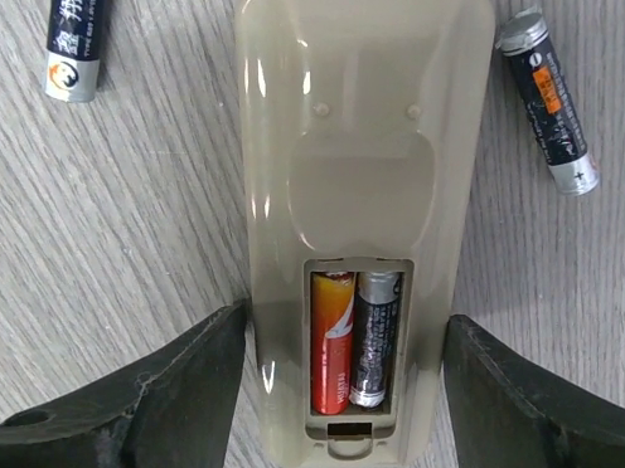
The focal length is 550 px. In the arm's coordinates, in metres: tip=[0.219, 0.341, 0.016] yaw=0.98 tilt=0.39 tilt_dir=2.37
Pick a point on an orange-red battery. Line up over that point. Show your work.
Orange-red battery: pixel (332, 284)
Going straight down, the gripper lands at: (341, 320)
Offset right in the picture ≈ -0.003 m
Offset up in the picture ≈ 0.023 m
Picture right, in the arm's axes = (cos(yaw), sin(yaw)) = (cos(0.98), sin(0.98)) = (0.557, 0.830)
Picture up, in the arm's axes = (-sin(yaw), cos(yaw)) = (-0.830, 0.557)
Move = offset right · picture right + offset up · picture up = -0.003 · (0.557, 0.830) + 0.023 · (-0.830, 0.557) = (-0.021, 0.010) m
New position = tip + move = (0.219, 0.341) + (-0.021, 0.010) = (0.198, 0.351) m
Distance to move = √((-0.021)² + 0.010²) = 0.023 m
Lined up before moving (within 0.02 m)? 0.023 ≥ 0.02, so no
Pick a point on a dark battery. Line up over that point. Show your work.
Dark battery: pixel (524, 43)
Going straight down, the gripper lands at: (341, 320)
Offset right in the picture ≈ 0.037 m
Offset up in the picture ≈ 0.073 m
Picture right, in the arm's axes = (cos(yaw), sin(yaw)) = (cos(0.98), sin(0.98)) = (0.557, 0.830)
Picture up, in the arm's axes = (-sin(yaw), cos(yaw)) = (-0.830, 0.557)
Move = offset right · picture right + offset up · picture up = 0.037 · (0.557, 0.830) + 0.073 · (-0.830, 0.557) = (-0.040, 0.071) m
New position = tip + move = (0.219, 0.341) + (-0.040, 0.071) = (0.179, 0.412) m
Distance to move = √((-0.040)² + 0.071²) = 0.081 m
Lined up before moving (within 0.02 m)? 0.081 ≥ 0.02, so no
